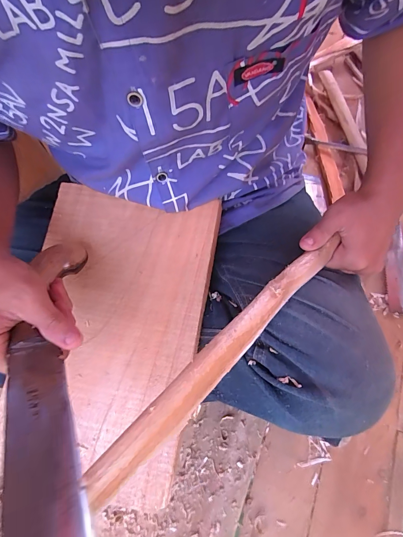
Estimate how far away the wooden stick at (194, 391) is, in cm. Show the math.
Endpoints: (336, 234), (88, 499)
True span ≈ 28.7 cm
Apparent span = sqrt((336 - 88)^2 + (499 - 234)^2) = 363 px
Focal length ≈ 300 px
Depth = focal length * true span / apparent span = 300 * 28.7 / 363 = 23.7 cm
